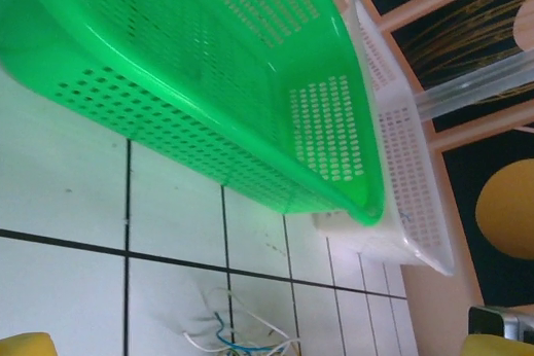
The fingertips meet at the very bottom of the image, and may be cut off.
gripper pushed 56 cm where it points... still short of the green basket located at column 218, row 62? Answer yes or no.
Answer: No
Sideways and up-down adjustment to point the claw at the green basket?
Answer: 3.5 cm left, 2.1 cm up
